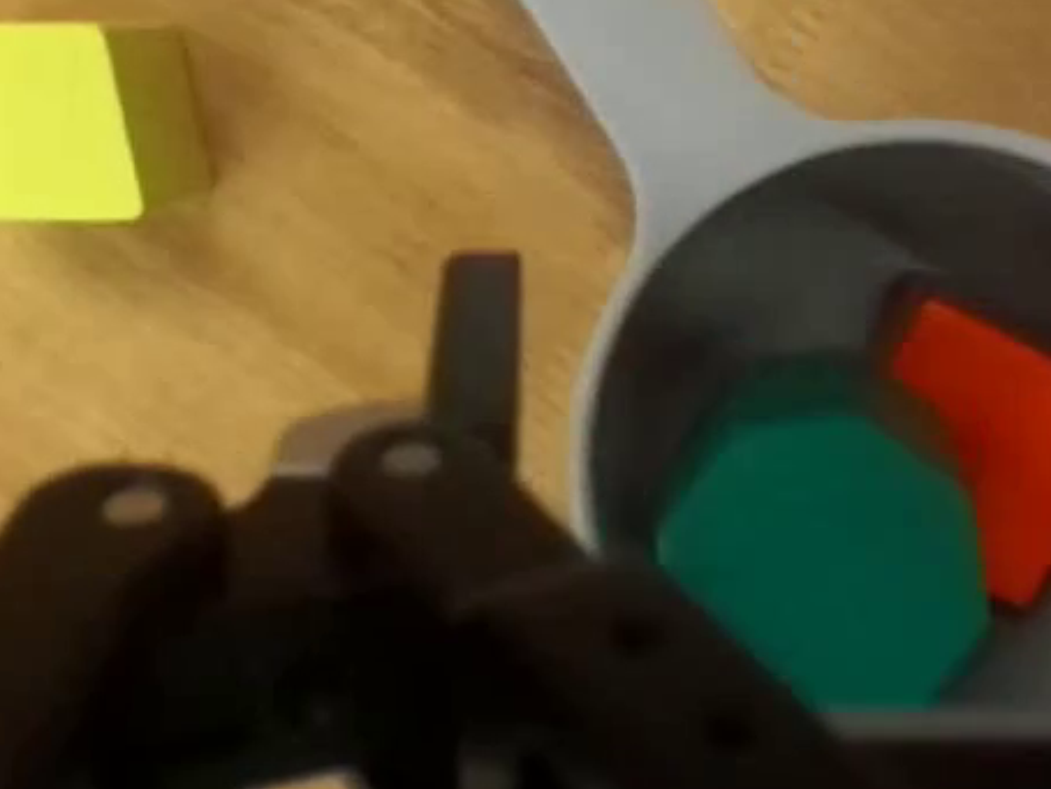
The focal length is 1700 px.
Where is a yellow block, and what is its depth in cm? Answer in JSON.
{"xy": [63, 130], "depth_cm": 23.9}
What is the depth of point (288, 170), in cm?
27.1
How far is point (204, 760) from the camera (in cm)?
11.5
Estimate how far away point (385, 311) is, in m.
0.271
